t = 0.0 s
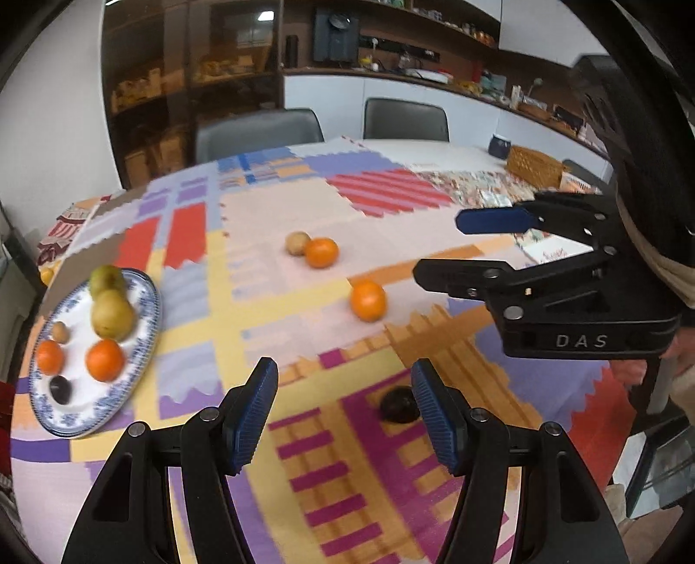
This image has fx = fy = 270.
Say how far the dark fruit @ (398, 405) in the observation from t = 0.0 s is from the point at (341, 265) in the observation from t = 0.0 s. 16.8 centimeters
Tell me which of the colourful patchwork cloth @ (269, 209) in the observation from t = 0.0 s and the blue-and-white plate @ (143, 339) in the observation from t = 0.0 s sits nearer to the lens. the blue-and-white plate
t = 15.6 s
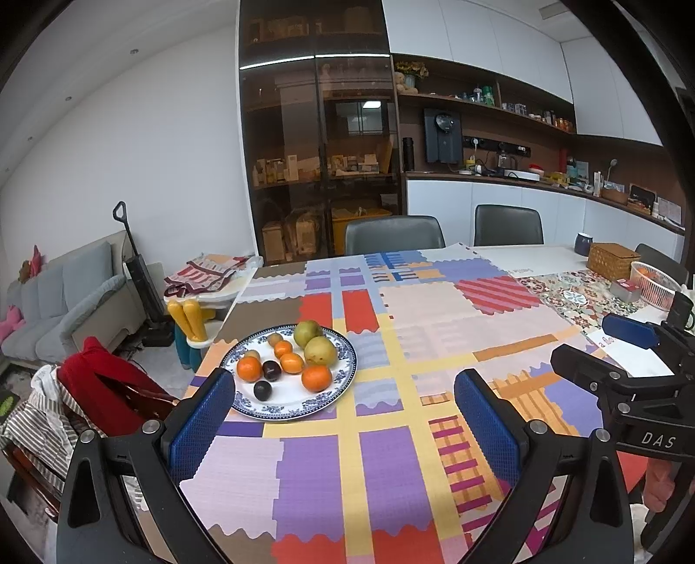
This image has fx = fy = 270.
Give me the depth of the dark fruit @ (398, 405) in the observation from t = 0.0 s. 15.9 centimeters
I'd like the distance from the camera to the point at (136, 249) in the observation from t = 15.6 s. 151.2 centimeters
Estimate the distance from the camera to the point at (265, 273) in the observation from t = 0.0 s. 27.2 centimeters
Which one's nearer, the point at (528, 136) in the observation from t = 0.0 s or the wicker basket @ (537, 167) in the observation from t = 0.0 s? the wicker basket @ (537, 167) in the observation from t = 0.0 s
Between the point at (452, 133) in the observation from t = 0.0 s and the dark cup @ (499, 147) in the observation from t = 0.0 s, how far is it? 77.3 centimeters
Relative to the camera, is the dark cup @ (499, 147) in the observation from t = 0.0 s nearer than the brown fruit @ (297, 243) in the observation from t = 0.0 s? no
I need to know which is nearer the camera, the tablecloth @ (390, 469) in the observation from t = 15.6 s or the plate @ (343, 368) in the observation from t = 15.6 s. the tablecloth
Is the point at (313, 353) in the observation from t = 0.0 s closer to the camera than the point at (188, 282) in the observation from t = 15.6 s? yes
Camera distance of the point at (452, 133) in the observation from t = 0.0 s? 136.3 centimeters
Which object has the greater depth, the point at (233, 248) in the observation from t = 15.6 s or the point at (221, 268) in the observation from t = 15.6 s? the point at (233, 248) in the observation from t = 15.6 s
